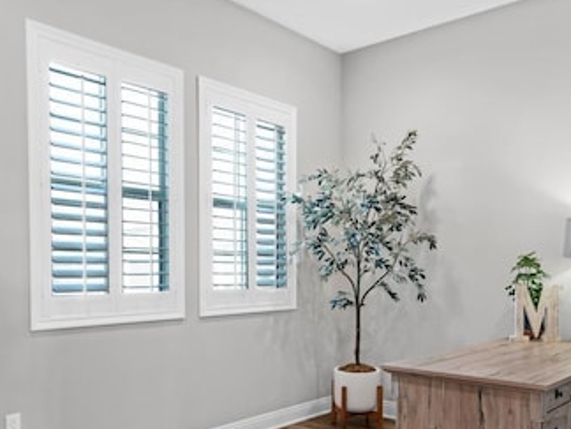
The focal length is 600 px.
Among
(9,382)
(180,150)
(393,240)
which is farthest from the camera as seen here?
(393,240)

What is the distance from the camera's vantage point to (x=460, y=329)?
4.33m

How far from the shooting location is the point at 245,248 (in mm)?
4310

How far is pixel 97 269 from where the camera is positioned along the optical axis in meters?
3.41

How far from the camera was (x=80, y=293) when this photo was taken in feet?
10.9

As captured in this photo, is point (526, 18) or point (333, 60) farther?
point (333, 60)

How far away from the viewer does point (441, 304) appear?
4.47 m

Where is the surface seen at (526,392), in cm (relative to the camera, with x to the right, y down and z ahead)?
(96, 71, 229)

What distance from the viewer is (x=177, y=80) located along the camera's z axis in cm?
391

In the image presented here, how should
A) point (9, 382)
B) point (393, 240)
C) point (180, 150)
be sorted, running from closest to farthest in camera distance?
point (9, 382) → point (180, 150) → point (393, 240)

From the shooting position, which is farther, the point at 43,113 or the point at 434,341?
the point at 434,341

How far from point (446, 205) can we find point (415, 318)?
35.9 inches

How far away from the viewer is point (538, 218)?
402 centimetres

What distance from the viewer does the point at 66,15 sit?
340cm

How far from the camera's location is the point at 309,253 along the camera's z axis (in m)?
4.81

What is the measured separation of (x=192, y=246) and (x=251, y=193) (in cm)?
67

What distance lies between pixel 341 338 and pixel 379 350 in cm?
37

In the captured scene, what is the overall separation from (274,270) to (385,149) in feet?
4.49

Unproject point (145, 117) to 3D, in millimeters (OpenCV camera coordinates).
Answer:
(-827, -563, 3727)

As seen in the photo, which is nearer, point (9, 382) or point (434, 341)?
point (9, 382)

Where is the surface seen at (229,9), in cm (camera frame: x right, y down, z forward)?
(-37, -138, 434)

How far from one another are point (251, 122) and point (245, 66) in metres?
0.39

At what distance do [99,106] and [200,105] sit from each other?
0.74 meters
